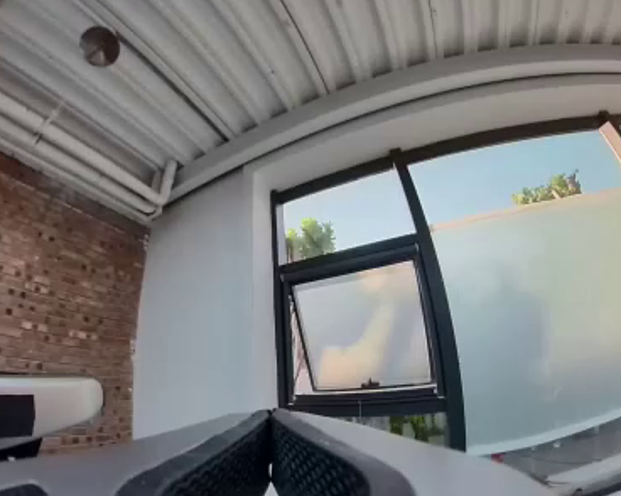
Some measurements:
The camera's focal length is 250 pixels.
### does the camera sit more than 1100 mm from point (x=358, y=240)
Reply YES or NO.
YES

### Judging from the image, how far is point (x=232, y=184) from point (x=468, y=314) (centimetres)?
About 171.3 cm

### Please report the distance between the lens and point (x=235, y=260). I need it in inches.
About 59.7 in

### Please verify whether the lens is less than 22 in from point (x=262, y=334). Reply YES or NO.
NO

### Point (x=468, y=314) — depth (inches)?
About 48.5 in

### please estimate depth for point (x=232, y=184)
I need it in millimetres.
About 1808 mm

